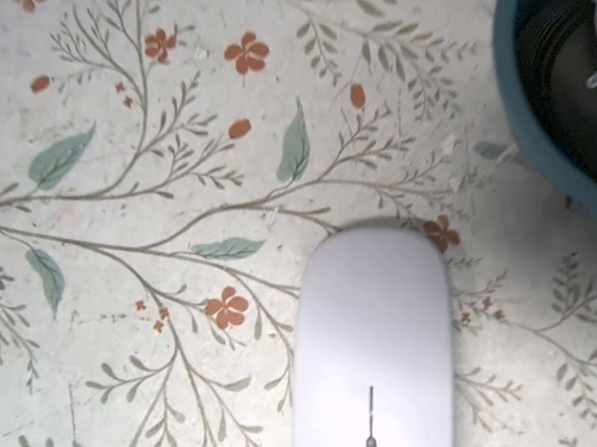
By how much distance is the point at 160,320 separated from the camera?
23.3 centimetres

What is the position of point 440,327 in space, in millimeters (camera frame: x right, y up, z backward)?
(51, -35, -186)

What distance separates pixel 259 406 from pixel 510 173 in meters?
0.13

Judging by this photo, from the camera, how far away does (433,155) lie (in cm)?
20.7

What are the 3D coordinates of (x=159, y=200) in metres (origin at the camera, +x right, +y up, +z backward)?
(-0.052, 0.009, -0.235)

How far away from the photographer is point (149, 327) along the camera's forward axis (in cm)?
23.4

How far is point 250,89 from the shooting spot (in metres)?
0.23

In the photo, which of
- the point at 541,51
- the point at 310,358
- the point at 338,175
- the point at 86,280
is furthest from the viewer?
the point at 86,280

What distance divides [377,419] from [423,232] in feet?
0.22

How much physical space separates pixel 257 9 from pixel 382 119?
0.221 feet

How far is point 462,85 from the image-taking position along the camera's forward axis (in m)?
0.20

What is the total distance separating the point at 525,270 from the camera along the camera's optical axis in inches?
7.73

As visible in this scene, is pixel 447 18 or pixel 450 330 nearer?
pixel 450 330

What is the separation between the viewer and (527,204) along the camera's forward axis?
0.20 metres

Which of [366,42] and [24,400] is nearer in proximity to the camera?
[366,42]

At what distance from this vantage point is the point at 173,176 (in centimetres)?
23.3

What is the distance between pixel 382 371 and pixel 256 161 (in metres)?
0.09

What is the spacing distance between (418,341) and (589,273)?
2.89 inches

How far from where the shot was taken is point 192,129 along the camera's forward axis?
9.14 inches

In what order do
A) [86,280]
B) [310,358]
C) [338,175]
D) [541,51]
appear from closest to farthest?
[541,51], [310,358], [338,175], [86,280]

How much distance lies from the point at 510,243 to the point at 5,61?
0.22 meters

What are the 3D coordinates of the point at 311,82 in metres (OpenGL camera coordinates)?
(0.006, 0.054, -0.220)

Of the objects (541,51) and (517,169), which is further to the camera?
(517,169)
